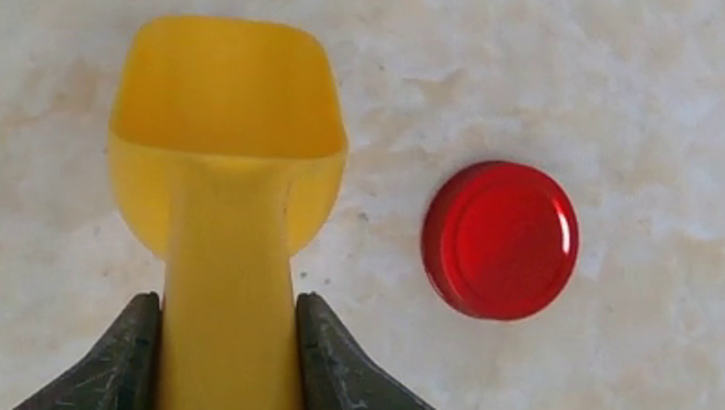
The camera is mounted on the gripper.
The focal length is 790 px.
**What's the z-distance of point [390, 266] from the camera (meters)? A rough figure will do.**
roughly 0.32 m

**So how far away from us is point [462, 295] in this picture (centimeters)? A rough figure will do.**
roughly 32 cm

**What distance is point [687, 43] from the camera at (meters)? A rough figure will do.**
roughly 0.37 m

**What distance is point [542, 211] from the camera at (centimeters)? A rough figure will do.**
roughly 33 cm

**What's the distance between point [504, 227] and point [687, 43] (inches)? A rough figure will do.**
roughly 5 in

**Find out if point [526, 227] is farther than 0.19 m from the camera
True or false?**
true

